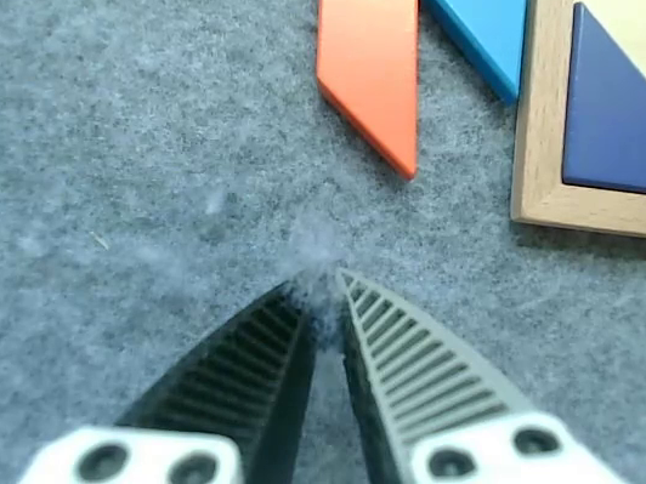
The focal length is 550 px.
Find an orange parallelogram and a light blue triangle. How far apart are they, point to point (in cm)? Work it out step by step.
Orange parallelogram: at (367, 40), depth ~ 13.6 cm
Light blue triangle: at (477, 4), depth ~ 13.9 cm
Gap in the image plane ~ 3.0 cm
Depth gap = 13.9 - 13.6 = 0.3 cm
Straight-line distance = sqrt(gap in the image plane**2 + depth gap**2) = sqrt(3.0**2 + 0.3**2) = 3.0 cm
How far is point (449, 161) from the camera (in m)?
0.142
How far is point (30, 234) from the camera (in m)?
0.135
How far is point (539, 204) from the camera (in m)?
0.132
